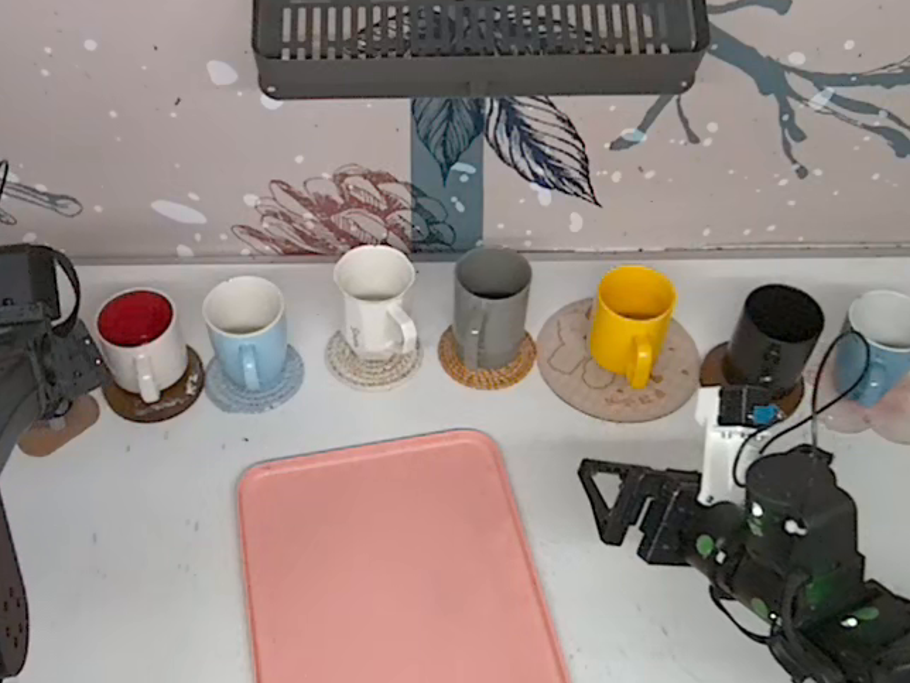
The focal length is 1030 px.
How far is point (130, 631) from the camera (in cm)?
93.0
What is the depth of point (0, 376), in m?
0.681
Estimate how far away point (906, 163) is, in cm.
117.9
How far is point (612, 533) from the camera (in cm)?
78.1
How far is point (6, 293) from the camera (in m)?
0.800
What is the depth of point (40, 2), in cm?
102.5
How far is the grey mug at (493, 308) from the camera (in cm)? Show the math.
True size ≈ 13.0 cm
Edge pixels: (493, 246), (493, 369)
Size in pixels = 369 − 246 = 123 px
Distance = focal length × true size ÷ size in pixels = 1030 × 13.0 ÷ 123 = 108.9 cm
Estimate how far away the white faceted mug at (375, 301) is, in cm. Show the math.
True size ≈ 12.2 cm
Edge pixels: (375, 243), (375, 359)
Size in pixels = 359 − 243 = 116 px
Distance = focal length × true size ÷ size in pixels = 1030 × 12.2 ÷ 116 = 108.3 cm
